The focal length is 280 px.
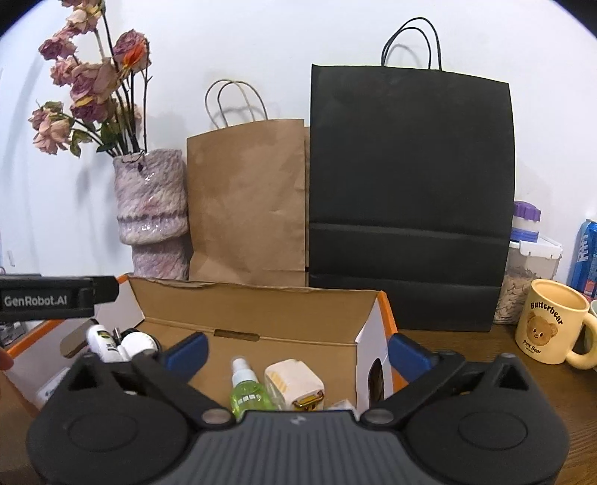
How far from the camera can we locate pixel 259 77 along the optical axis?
14.62 inches

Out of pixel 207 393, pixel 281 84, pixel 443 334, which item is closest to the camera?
pixel 207 393

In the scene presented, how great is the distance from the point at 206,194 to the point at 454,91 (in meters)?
0.376

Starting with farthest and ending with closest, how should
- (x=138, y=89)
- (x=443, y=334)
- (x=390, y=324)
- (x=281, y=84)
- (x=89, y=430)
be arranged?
(x=138, y=89) > (x=281, y=84) > (x=443, y=334) > (x=390, y=324) > (x=89, y=430)

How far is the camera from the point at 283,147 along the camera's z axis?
35.5 centimetres

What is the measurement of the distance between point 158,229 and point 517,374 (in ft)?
1.453

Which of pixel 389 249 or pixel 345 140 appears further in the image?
pixel 389 249

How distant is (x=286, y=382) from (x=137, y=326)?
0.821 ft

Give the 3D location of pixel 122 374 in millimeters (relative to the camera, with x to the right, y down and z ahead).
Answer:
(-56, 33, 71)

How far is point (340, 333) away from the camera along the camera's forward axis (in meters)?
0.298

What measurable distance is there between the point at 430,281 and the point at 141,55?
0.429 metres

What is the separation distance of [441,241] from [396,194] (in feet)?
0.248

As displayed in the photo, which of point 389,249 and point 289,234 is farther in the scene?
point 289,234

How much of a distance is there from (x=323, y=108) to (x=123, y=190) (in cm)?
31.6

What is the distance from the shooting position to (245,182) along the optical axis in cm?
37.5

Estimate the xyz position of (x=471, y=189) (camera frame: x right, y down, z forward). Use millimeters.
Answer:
(195, -91, 261)

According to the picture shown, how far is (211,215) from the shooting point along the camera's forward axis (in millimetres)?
408

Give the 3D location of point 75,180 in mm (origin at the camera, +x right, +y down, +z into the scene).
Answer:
(-609, -242, 542)

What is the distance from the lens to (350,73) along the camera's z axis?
0.848 feet

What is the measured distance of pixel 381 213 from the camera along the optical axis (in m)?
0.301

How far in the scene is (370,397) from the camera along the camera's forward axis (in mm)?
192

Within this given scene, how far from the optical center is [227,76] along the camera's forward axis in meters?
0.380

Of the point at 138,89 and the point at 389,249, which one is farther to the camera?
the point at 138,89
